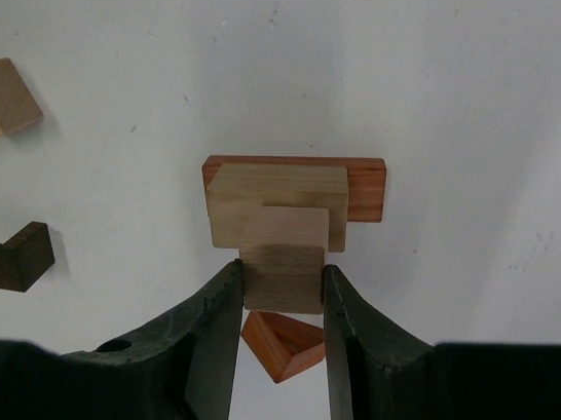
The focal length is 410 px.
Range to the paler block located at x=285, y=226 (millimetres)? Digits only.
147
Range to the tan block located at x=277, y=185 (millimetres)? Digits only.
171
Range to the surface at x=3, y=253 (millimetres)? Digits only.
222
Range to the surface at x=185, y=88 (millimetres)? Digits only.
195
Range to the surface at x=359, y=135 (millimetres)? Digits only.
196
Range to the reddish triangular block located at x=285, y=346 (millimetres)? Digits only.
240
